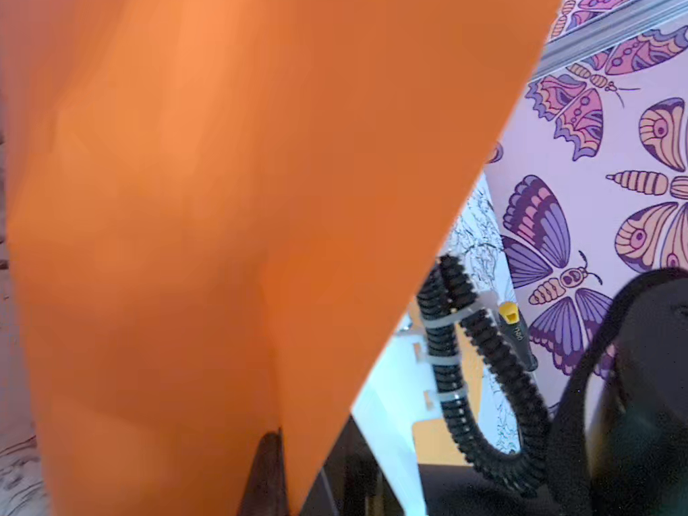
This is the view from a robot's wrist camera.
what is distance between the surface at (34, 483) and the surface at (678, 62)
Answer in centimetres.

88.0

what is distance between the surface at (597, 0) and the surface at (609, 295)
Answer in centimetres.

41.2

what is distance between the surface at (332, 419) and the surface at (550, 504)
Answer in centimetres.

11.6

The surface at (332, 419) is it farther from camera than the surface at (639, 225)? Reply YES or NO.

NO

